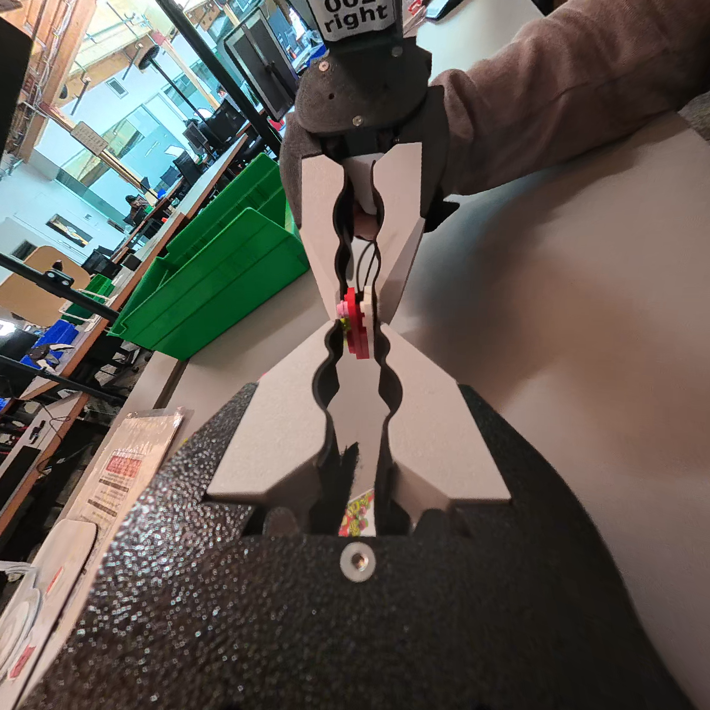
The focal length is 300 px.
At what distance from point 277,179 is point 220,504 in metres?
0.527

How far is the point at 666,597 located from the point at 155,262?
680 mm

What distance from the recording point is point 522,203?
0.235 metres

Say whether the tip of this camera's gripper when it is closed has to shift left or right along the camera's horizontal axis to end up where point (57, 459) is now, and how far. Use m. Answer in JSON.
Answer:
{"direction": "left", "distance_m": 1.263}

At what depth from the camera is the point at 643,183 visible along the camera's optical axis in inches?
7.25

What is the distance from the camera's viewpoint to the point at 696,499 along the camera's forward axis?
10.9cm

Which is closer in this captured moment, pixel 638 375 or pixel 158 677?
pixel 158 677

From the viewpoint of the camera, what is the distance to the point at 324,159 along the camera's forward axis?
0.535 feet

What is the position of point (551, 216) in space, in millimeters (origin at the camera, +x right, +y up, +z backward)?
(139, 98, -211)

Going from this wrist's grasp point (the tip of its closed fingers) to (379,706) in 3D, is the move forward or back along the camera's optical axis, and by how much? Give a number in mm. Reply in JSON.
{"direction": "back", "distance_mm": 115}

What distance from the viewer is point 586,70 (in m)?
0.200

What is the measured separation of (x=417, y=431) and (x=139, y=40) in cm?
808.8

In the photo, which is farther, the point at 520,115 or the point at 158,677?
the point at 520,115

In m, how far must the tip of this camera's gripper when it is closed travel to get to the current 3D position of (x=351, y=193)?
0.077

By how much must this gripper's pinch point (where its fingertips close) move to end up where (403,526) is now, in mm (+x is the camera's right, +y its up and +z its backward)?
(26, -108, -9)

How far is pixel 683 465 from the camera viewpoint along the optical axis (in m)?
0.115

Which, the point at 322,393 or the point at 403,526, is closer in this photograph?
the point at 322,393

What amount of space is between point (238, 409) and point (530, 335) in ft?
0.547

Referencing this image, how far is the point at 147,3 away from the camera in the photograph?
4700mm

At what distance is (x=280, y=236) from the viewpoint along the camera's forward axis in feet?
1.126

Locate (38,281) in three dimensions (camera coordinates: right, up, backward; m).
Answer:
(-0.524, 0.121, -0.493)

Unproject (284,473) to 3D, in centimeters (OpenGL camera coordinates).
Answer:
(-1.6, -2.7, -6.8)

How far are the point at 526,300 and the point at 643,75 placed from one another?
0.552ft

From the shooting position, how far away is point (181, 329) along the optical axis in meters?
0.425

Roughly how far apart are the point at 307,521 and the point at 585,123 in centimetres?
33.6

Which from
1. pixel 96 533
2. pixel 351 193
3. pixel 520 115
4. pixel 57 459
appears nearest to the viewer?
pixel 351 193

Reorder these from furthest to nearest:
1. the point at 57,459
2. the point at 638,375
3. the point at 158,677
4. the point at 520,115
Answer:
the point at 57,459
the point at 520,115
the point at 638,375
the point at 158,677
